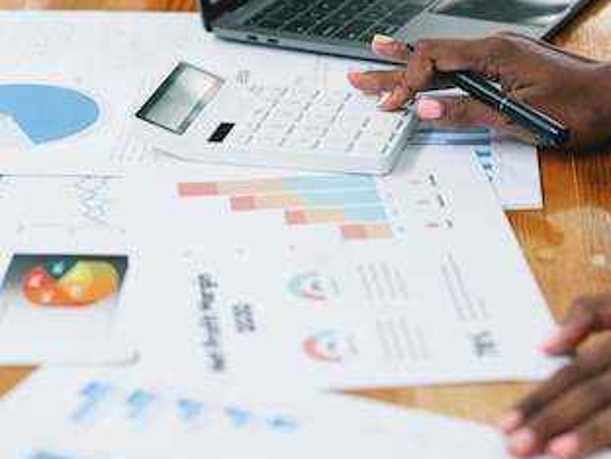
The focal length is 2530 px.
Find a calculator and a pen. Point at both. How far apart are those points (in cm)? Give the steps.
Calculator: at (271, 124), depth ≈ 149.8 cm
Pen: at (508, 106), depth ≈ 150.7 cm
Difference in the image plane ≈ 14.1 cm
Depth difference = 150.7 - 149.8 = 0.9 cm
Total distance = sqrt(difference in the image plane^2 + depth difference^2) = sqrt(14.1^2 + 0.9^2) = 14.1 cm
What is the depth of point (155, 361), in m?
1.279
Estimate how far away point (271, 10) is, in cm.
167.6
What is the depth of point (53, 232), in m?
1.385
